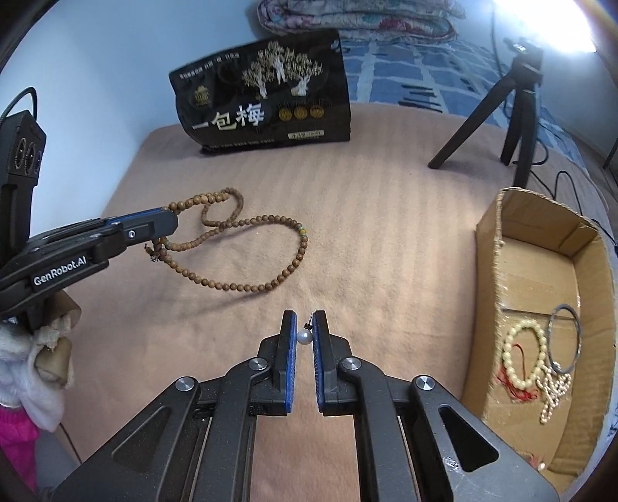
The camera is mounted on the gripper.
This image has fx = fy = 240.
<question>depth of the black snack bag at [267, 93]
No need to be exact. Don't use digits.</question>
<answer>two hundred thirty-eight millimetres</answer>
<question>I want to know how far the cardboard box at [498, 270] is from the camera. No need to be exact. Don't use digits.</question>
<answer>one hundred fourteen millimetres</answer>
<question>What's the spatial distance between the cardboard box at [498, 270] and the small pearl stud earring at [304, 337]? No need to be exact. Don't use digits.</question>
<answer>one hundred twenty-eight millimetres</answer>
